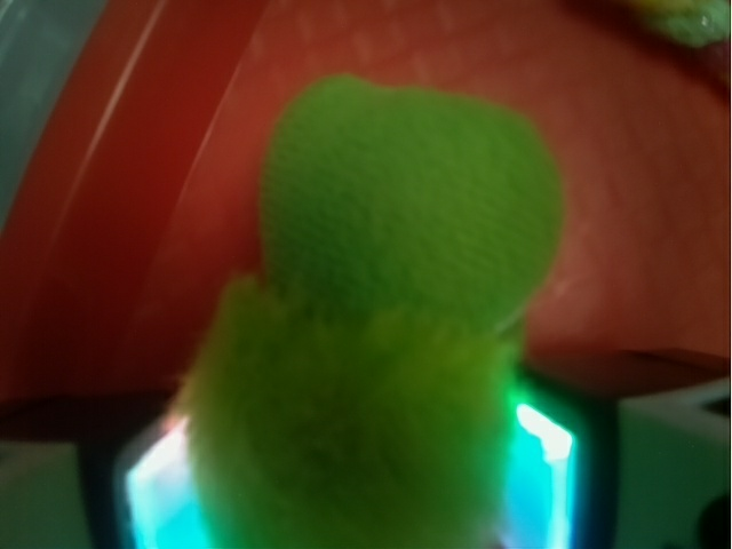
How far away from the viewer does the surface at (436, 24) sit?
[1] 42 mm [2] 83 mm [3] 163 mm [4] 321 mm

2

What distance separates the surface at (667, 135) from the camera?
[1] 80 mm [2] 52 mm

1

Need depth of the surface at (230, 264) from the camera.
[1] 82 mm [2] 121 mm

1

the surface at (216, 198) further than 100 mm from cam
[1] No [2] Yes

1

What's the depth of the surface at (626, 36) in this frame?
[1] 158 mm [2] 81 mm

2

